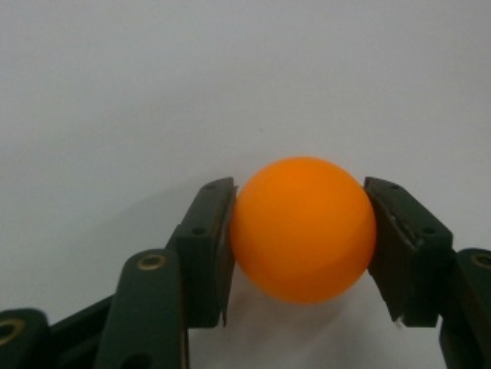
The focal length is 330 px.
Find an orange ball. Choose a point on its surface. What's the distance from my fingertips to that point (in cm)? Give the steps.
Where the fingertips would meet: at (295, 206), depth ~ 11.4 cm
Orange ball: at (304, 219), depth ~ 6.9 cm
Forward = object depth - fingertip depth = 6.9 - 11.4 = -4.5 cm
Right of the fingertips ~ -0.2 cm
Down from the fingertips ~ 0.0 cm
Total distance = sqrt(forward**2 + right**2 + down**2) = sqrt((-4.5)**2 + (-0.2)**2 + 0.0**2) = 4.5 cm
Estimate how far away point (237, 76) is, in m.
0.165
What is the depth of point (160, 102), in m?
0.147
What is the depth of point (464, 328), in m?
0.062
